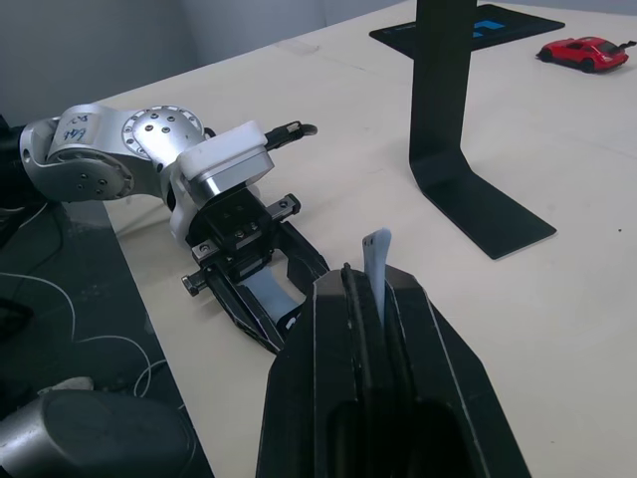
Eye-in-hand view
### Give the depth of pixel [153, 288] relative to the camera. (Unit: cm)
about 29.0 cm

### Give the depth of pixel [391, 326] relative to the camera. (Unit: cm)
about 6.9 cm

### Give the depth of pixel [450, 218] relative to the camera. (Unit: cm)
about 30.1 cm

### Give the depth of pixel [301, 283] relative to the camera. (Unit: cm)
about 25.9 cm

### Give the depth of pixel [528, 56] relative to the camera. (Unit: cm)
about 54.3 cm

